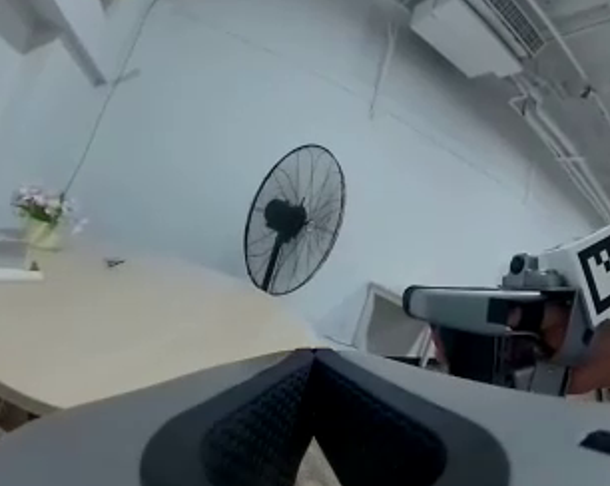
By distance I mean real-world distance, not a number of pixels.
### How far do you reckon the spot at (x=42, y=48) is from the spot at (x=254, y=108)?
Straight-line distance, the spot at (x=42, y=48) to the spot at (x=254, y=108): 4.2 feet.

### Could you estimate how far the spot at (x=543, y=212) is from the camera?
The z-distance from the camera to the spot at (x=543, y=212) is 11.4 feet.

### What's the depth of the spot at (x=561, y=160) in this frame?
The image puts the spot at (x=561, y=160) at a depth of 9.4 feet.

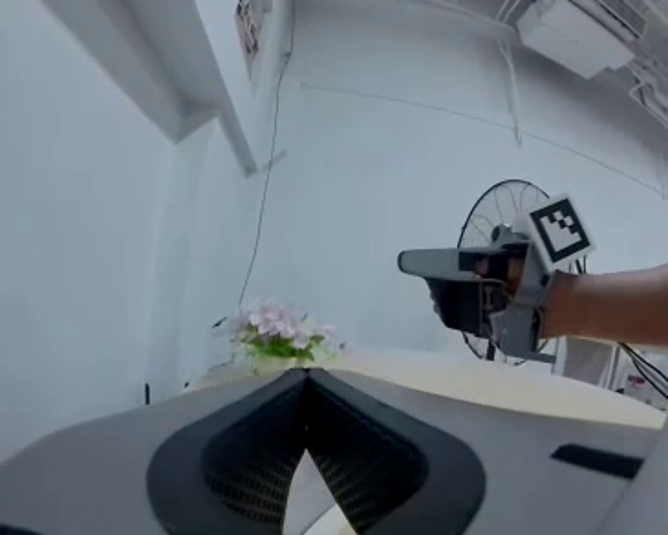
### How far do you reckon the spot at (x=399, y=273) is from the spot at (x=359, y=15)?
Straight-line distance, the spot at (x=399, y=273) to the spot at (x=359, y=15): 6.1 feet.

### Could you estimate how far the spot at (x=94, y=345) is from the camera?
The z-distance from the camera to the spot at (x=94, y=345) is 1.6 feet.

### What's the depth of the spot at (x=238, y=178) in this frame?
The image puts the spot at (x=238, y=178) at a depth of 4.0 feet.

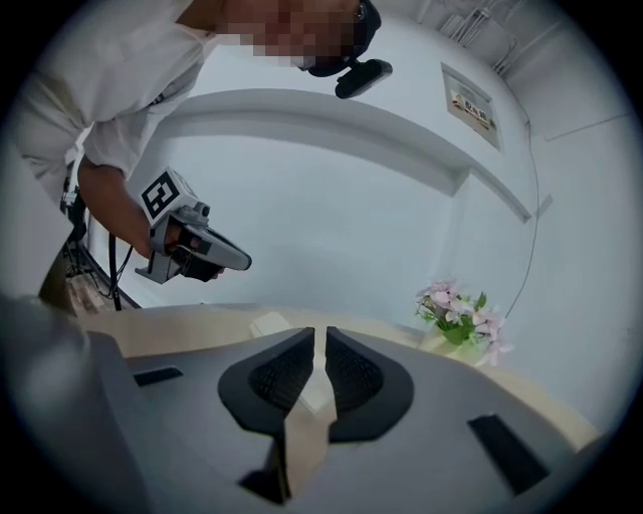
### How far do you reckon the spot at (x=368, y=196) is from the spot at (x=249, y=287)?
Straight-line distance, the spot at (x=368, y=196) to the spot at (x=249, y=287): 2.2 feet.

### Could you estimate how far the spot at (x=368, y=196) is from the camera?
The z-distance from the camera to the spot at (x=368, y=196) is 2.0 feet.

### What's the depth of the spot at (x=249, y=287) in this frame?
The image puts the spot at (x=249, y=287) at a depth of 2.1 feet.

